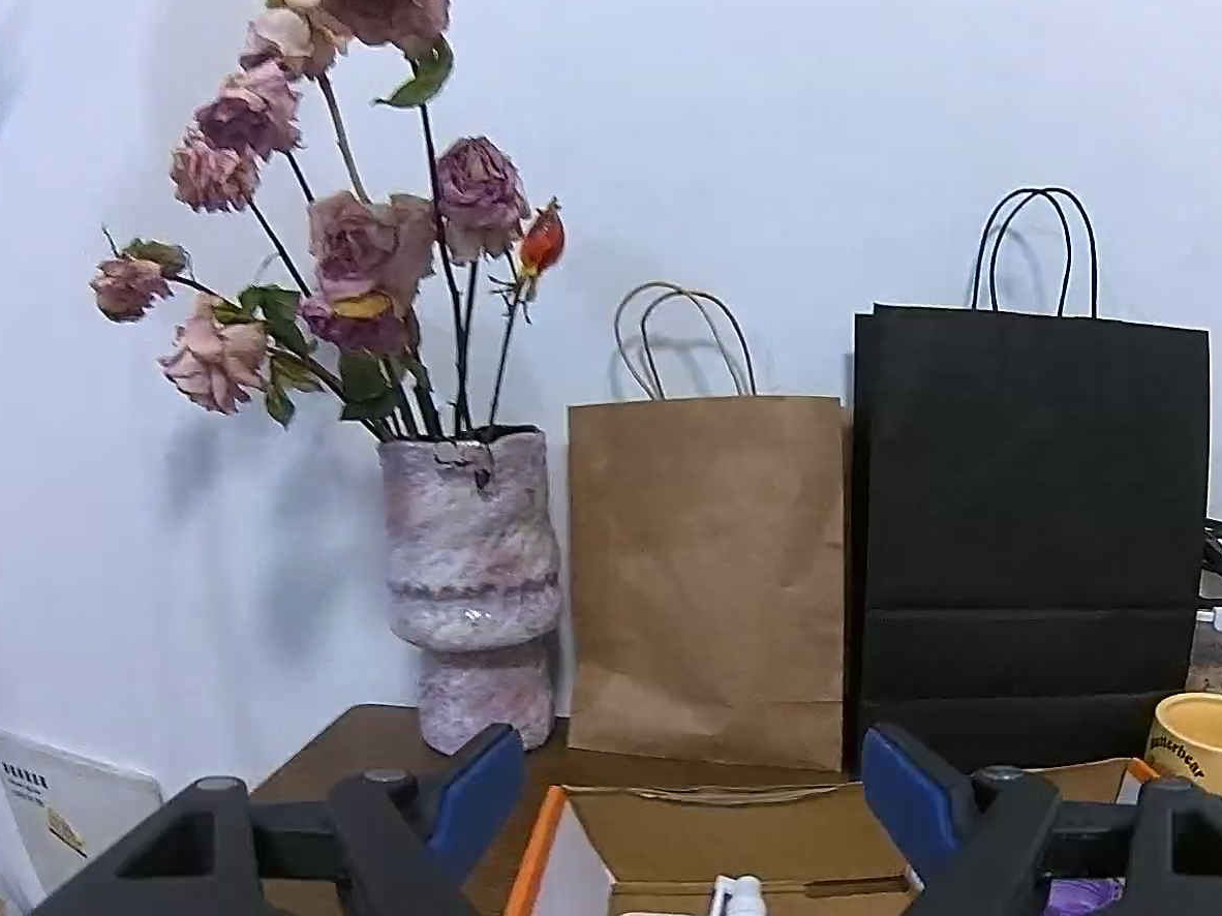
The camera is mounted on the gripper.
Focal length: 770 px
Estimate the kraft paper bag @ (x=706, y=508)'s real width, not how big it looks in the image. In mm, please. approx. 202 mm
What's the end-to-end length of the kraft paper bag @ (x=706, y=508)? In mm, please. approx. 350 mm
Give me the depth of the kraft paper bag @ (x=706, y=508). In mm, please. approx. 544 mm
